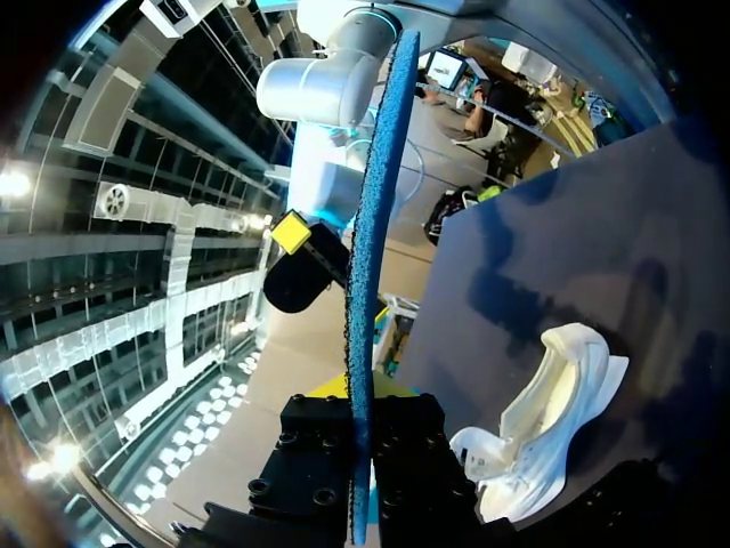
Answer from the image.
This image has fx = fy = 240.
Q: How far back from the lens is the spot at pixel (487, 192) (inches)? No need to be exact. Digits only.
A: 71
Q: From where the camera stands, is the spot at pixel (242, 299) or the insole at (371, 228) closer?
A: insole at (371, 228)
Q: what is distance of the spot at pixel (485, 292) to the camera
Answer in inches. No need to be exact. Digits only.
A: 21
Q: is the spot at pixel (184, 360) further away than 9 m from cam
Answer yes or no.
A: No.
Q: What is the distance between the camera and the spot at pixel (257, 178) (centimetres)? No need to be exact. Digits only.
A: 626
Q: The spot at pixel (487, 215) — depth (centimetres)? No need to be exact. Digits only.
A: 61
